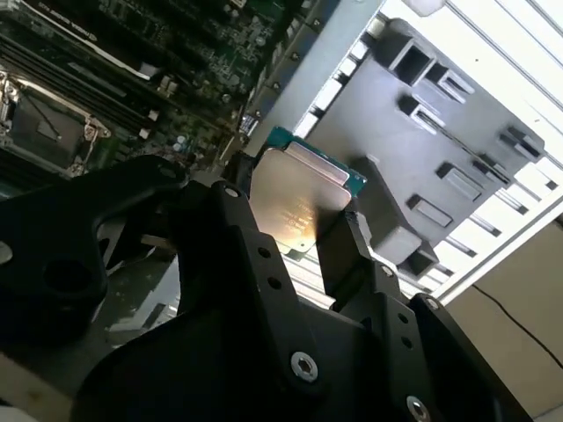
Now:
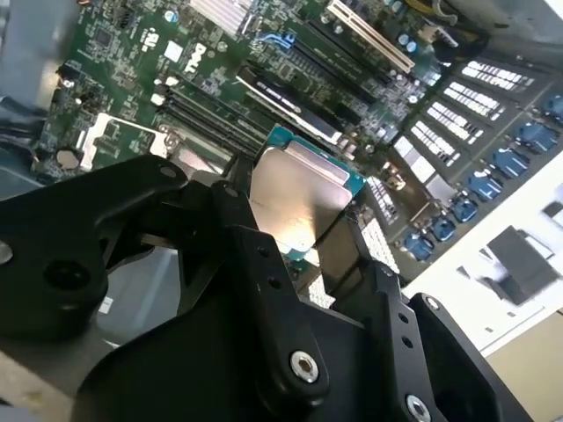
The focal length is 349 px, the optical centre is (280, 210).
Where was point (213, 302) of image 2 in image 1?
on the gripper
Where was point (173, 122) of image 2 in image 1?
[11, 68]
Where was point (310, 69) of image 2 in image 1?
[143, 6]
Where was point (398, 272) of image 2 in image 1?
hidden
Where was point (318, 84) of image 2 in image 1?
[155, 25]
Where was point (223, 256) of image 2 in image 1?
on the gripper
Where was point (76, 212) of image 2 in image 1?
on the gripper
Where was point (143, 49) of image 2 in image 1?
out of view
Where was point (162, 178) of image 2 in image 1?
on the gripper
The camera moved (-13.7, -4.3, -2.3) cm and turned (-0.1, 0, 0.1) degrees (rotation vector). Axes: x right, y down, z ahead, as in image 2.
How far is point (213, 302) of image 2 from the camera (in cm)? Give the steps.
Same point in image 1: it moves with the camera, so can't triangulate
Depth by eye ≈ 7.8 cm
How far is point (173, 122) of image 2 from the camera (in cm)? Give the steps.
Same point in image 1: (11, 68)
Lens distortion: small
Without the rotation = (11, 68) rotated by (0.1, 0, -0.1) degrees = (11, 68)
Parallax in x = 11 - 173 = -162 px
Pixels from centre = 11 - 280 = -269 px
Depth = (focal length * move right - pixels from centre * move ahead) / parallax = (349 * (-13.7) - (-269) * (-2.3)) / (-162) = (-4781.3 - 618.7) / (-162) = -5400 / (-162) = 33.3 cm
